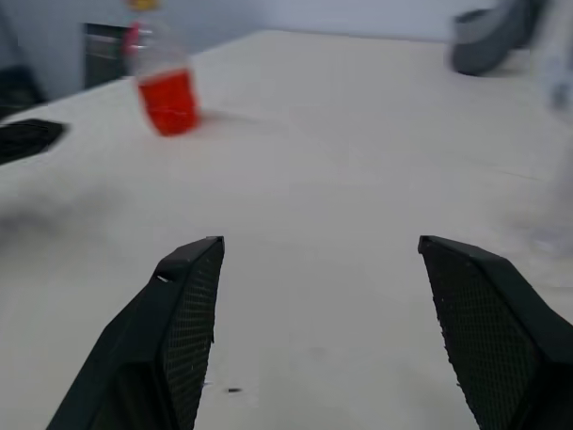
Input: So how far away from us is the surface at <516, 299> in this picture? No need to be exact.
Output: 7 centimetres
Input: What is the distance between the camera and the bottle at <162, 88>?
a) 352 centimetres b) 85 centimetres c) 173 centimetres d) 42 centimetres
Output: d
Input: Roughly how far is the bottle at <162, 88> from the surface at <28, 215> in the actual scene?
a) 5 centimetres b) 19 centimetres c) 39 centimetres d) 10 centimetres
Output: b
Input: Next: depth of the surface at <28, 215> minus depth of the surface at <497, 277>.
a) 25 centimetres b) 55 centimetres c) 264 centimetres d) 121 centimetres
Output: a
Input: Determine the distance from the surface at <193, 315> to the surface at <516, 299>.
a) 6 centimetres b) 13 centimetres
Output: a
